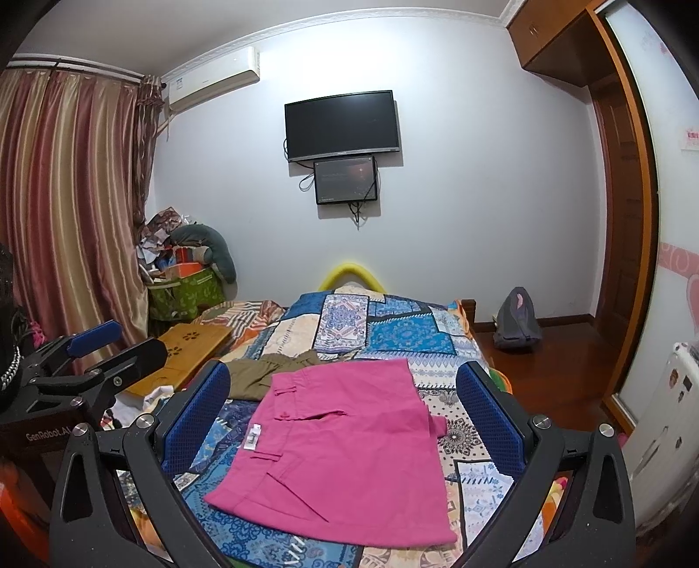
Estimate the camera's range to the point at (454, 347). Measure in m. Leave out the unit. 0.68
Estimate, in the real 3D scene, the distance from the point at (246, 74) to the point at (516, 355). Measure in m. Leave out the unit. 2.72
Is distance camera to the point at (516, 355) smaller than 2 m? yes
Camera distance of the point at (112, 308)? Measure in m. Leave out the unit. 1.35
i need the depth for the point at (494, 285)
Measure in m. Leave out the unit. 1.71
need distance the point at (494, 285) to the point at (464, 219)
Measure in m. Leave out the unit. 0.53
